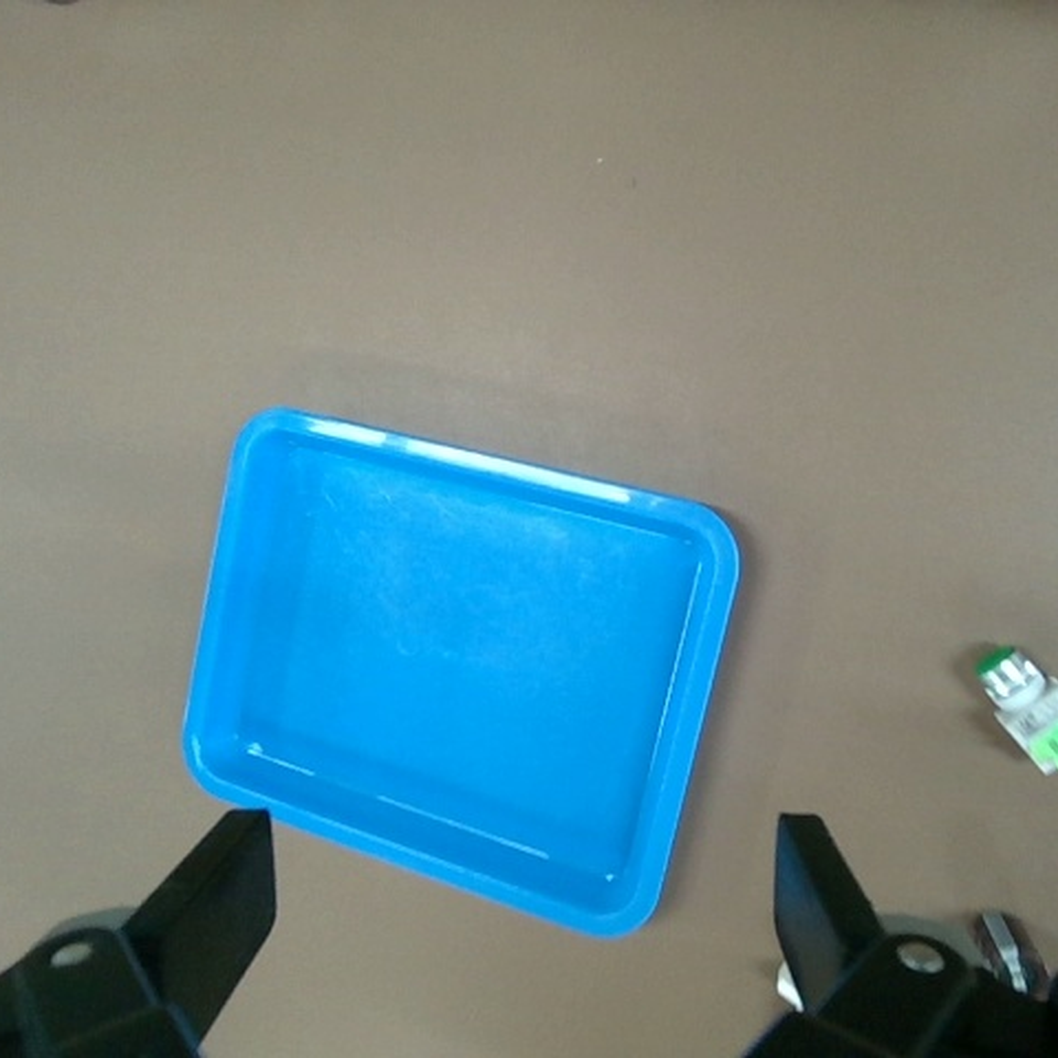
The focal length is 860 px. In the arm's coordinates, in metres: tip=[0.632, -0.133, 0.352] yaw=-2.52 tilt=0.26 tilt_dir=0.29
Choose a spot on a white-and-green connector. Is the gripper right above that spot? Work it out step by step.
White-and-green connector: at (1039, 710)
Going straight down, the gripper lands at: (703, 645)
Gap right in the picture ≈ 0.171 m
Gap up in the picture ≈ -0.031 m
Picture right, in the arm's axes = (cos(yaw), sin(yaw)) = (cos(-2.52), sin(-2.52)) = (-0.813, -0.582)
Picture up, in the arm's axes = (-sin(yaw), cos(yaw)) = (0.582, -0.813)
Move = gap right · picture right + gap up · picture up = 0.171 · (-0.813, -0.582) + (-0.031) · (0.582, -0.813) = (-0.157, -0.074) m
Goal = tip + move = (0.632, -0.133) + (-0.157, -0.074) = (0.475, -0.207) m
Length of the move = √((-0.157)² + (-0.074)²) = 0.174 m
Lined up (within 0.02 m)? 0.174 ≥ 0.02, so no
